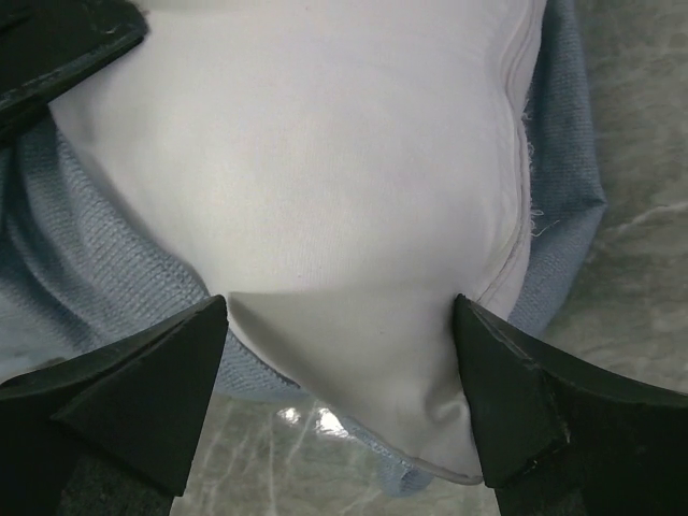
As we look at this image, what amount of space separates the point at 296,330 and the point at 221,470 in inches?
12.77

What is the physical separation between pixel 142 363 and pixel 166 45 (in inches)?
5.36

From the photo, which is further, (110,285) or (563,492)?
(110,285)

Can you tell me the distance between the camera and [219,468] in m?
0.399

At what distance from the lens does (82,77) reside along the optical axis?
0.168 metres

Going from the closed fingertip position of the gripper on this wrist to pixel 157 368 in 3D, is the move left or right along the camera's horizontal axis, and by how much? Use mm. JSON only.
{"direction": "left", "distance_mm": 41}

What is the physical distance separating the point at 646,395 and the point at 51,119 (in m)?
0.229

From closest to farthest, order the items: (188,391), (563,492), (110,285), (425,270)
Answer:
(563,492) < (188,391) < (425,270) < (110,285)

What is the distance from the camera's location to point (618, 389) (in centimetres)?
7.1

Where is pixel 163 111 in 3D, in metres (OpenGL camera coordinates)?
(-0.075, 0.058, -0.168)

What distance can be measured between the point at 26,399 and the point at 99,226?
134 mm

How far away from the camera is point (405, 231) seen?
0.144 m

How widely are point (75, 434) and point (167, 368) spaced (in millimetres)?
34

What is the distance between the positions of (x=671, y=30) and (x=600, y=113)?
69 millimetres

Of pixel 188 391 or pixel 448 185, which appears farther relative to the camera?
pixel 448 185

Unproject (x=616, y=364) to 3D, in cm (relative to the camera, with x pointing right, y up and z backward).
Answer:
(17.5, -7.2, -27.7)

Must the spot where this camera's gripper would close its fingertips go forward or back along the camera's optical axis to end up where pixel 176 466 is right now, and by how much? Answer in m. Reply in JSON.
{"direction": "back", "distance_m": 0.039}

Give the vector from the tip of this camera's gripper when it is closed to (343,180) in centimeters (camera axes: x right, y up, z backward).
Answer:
(0.2, 4.5, 0.0)

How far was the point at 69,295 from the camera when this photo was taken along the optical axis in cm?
20.1

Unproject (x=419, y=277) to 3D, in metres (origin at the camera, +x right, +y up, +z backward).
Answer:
(0.023, -0.007, -0.144)

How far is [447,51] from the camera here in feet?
0.533

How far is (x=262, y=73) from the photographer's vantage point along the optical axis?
162 mm

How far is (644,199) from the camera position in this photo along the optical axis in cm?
28.4

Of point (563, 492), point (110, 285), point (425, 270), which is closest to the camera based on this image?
point (563, 492)

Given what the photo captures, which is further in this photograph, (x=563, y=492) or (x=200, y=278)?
(x=200, y=278)

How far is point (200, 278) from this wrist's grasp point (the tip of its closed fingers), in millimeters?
61

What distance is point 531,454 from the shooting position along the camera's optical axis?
8.5 cm
